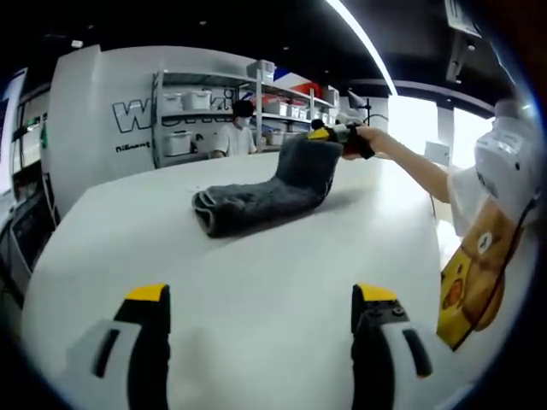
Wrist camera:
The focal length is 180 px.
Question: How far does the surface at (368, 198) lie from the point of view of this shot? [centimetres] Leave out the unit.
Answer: 44.7

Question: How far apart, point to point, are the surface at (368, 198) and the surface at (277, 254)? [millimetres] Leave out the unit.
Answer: 347

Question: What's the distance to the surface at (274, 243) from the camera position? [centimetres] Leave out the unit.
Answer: 26.0

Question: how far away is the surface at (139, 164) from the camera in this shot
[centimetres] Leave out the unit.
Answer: 187.2

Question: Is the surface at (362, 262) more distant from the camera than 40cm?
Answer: No

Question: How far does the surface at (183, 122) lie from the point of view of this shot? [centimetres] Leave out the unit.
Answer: 218.6

